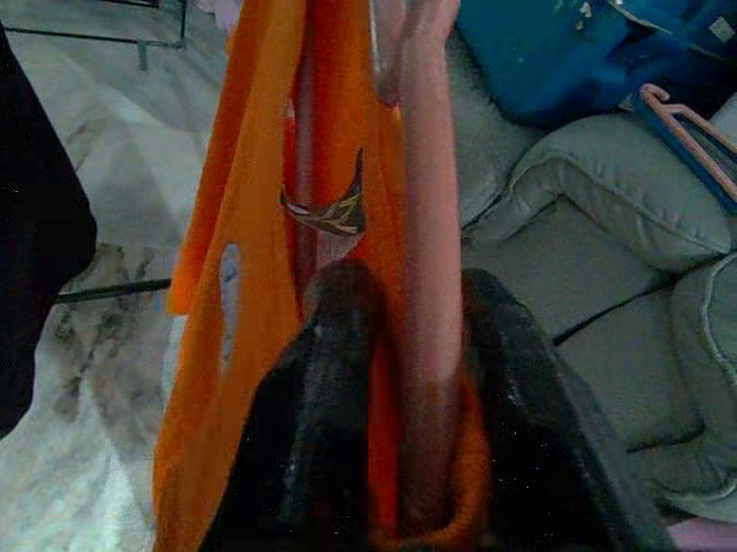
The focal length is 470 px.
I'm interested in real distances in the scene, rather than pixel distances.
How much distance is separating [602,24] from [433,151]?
2.128ft

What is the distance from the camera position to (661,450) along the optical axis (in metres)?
0.522

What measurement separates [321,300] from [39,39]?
1.225m

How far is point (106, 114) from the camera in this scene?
94.1 cm

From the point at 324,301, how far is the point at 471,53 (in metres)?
0.809

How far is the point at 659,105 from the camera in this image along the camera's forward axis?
557 mm

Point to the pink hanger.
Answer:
[428,229]

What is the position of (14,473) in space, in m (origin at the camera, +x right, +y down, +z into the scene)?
(-0.478, 0.268, 0.621)

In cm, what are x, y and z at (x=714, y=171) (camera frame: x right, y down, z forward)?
(36.3, -10.7, 49.1)

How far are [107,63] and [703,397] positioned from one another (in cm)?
119.8

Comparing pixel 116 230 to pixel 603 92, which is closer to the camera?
pixel 603 92

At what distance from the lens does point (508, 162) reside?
67.4cm

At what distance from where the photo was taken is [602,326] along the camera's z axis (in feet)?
1.993

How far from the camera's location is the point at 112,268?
814 mm

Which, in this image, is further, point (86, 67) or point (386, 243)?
point (86, 67)

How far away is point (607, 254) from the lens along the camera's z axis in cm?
59.3

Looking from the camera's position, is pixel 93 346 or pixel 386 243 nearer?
pixel 386 243

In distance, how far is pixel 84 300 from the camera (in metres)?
0.765
